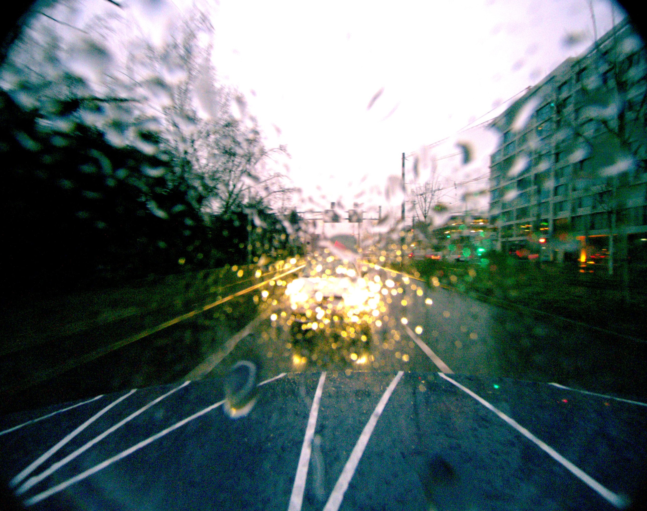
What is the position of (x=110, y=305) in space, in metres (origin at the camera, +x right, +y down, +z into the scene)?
(-4.40, 0.97, 4.67)

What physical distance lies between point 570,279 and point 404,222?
34.9ft

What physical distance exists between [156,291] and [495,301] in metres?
9.35

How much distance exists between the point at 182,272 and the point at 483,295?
1094 cm

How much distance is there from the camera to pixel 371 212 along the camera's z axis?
2951 cm

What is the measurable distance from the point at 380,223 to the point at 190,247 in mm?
24352

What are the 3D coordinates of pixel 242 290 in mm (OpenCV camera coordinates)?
(-3435, 1374, 9549)

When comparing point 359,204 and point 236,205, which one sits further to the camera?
point 359,204

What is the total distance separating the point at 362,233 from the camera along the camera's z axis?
1765 inches

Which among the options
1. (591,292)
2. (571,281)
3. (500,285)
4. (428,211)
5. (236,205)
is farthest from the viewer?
(236,205)

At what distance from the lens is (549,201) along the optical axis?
139 feet

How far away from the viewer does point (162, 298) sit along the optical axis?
606cm

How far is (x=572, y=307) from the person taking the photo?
5.87 meters

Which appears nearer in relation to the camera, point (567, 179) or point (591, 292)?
point (591, 292)

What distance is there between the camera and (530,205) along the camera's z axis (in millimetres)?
46521

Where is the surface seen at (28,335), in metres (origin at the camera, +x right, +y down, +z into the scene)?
(-4.48, 1.16, 3.43)

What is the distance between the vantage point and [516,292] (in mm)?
8166

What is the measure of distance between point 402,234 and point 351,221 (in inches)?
437

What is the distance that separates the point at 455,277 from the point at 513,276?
3.18m

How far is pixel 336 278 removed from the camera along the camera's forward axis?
21.1ft

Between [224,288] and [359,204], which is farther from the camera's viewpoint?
[359,204]

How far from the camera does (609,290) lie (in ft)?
27.6

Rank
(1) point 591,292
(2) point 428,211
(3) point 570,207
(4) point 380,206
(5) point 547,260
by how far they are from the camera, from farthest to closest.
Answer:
1. (5) point 547,260
2. (3) point 570,207
3. (4) point 380,206
4. (2) point 428,211
5. (1) point 591,292
